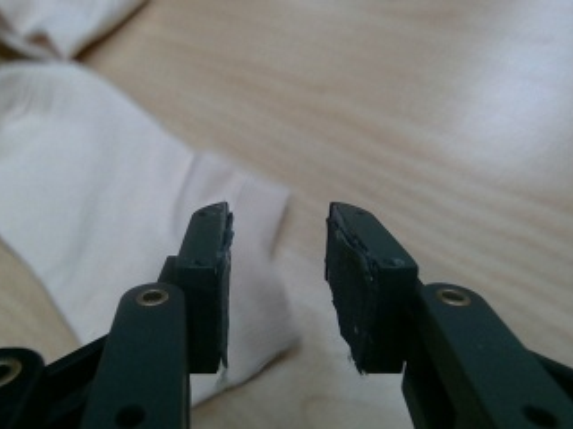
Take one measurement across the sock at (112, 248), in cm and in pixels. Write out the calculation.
Real size ≈ 9.0 cm
Endpoints: (68, 322), (178, 140)
Size in pixels = √((178 − 68)² + (322 − 140)²) = 213 px
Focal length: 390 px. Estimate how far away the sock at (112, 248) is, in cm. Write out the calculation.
Distance from the camera = focal length × real size ÷ size in pixels = 390 × 9.0 ÷ 213 = 16.5 cm
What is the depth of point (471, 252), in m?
0.144
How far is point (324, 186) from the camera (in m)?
0.163
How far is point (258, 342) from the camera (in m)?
0.130
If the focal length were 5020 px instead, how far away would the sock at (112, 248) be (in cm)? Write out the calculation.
Distance from the camera = focal length × real size ÷ size in pixels = 5020 × 9.0 ÷ 213 = 212.1 cm
